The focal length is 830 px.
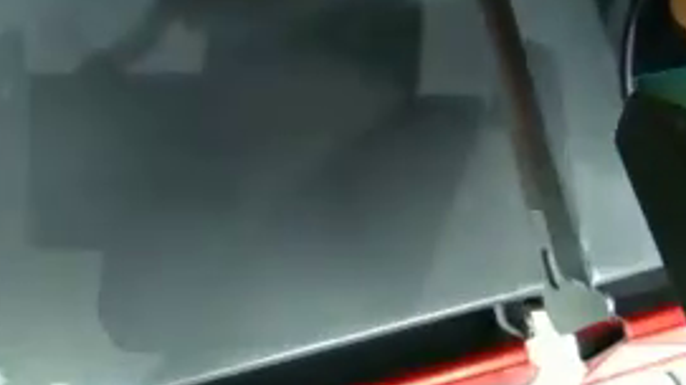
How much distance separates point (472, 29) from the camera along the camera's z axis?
16.2 centimetres

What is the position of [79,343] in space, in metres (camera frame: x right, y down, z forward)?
(-0.050, 0.028, 0.151)

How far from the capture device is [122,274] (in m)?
0.152

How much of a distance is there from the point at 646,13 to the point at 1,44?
122 millimetres

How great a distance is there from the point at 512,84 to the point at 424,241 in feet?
0.114

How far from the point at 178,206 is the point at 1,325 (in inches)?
1.57

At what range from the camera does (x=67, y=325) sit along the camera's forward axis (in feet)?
0.495

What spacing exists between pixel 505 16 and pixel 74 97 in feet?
0.275

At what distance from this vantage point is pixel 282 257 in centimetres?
15.6

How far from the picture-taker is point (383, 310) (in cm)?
16.1

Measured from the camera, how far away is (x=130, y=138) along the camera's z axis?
15.2 centimetres

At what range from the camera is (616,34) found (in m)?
0.167

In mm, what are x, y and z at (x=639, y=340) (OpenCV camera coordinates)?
(57, 29, 170)

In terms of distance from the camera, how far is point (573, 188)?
16.6cm

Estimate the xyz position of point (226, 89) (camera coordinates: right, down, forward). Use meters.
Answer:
(-0.023, -0.019, 0.155)

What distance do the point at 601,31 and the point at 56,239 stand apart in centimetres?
11.2

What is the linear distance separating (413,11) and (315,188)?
39 millimetres

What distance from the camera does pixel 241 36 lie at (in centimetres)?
15.6
